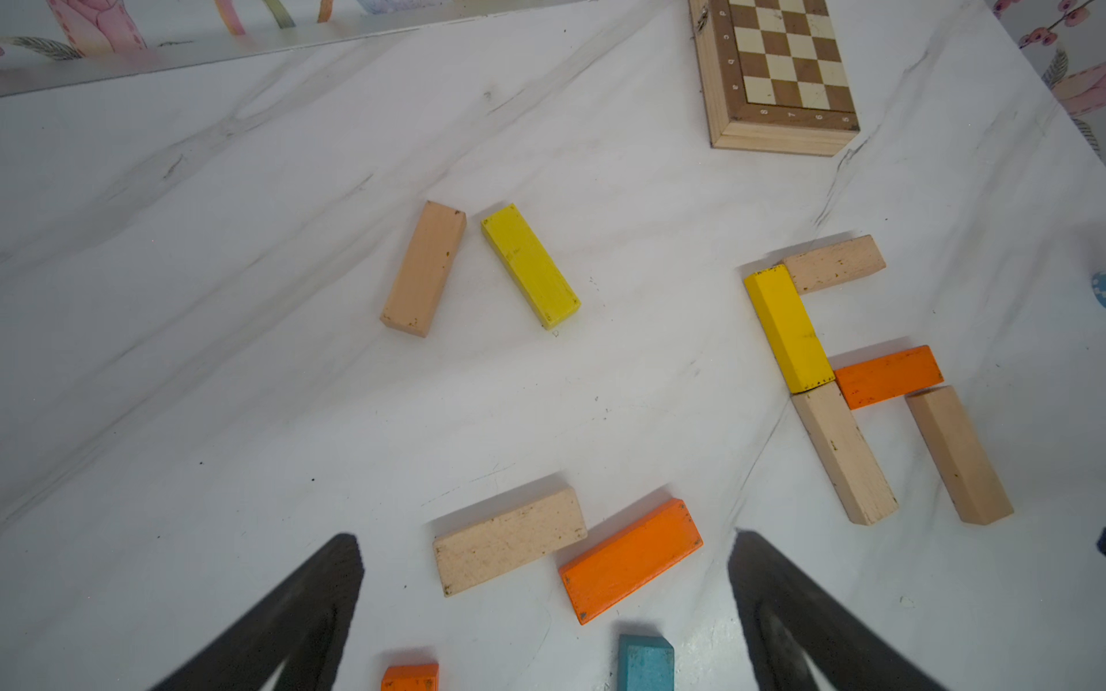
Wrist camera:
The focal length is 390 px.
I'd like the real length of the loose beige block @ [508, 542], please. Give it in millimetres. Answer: 88 millimetres
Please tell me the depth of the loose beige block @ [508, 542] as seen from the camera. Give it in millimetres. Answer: 230 millimetres
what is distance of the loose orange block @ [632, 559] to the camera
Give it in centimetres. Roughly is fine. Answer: 24 centimetres
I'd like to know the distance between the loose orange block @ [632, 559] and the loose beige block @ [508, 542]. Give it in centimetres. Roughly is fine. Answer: 8 centimetres
